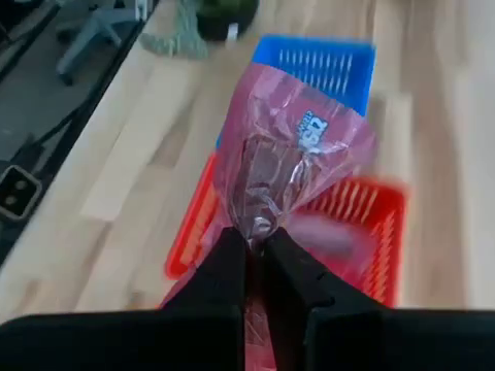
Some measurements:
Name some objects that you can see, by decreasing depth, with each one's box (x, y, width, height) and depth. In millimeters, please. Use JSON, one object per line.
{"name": "green cloth", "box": [139, 0, 69, 59], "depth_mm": 427}
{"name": "black plant pot", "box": [197, 0, 62, 41], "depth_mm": 410}
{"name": "blue plastic basket", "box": [252, 35, 123, 80], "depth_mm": 345}
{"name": "red plastic basket", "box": [165, 155, 241, 151], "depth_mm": 259}

